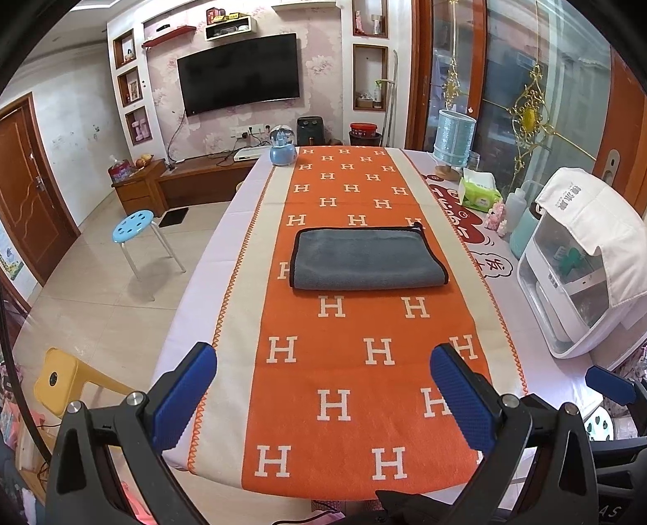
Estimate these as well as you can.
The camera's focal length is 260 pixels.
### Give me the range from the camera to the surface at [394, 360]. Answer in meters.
0.360

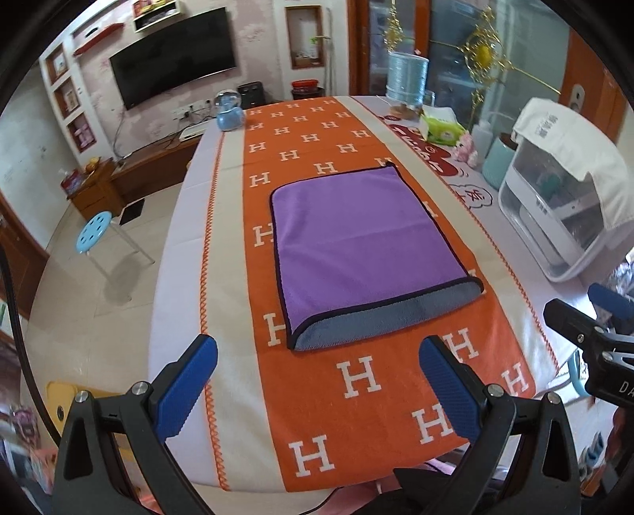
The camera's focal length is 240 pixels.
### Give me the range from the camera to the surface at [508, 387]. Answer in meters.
0.235

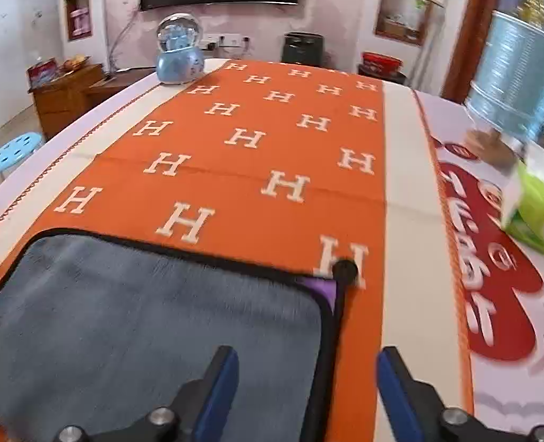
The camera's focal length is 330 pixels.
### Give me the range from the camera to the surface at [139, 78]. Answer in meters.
1.956

